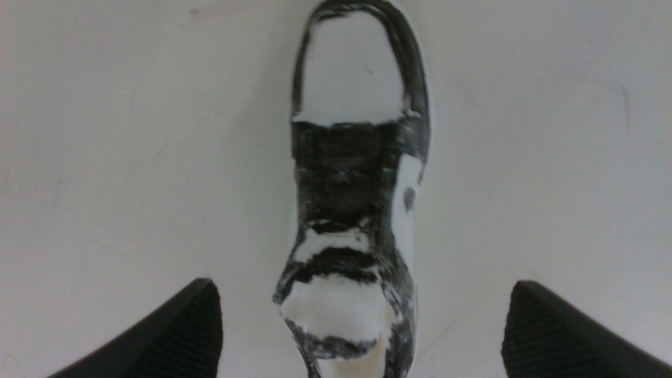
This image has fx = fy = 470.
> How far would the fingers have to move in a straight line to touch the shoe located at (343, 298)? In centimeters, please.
5.1cm from the fingertips.
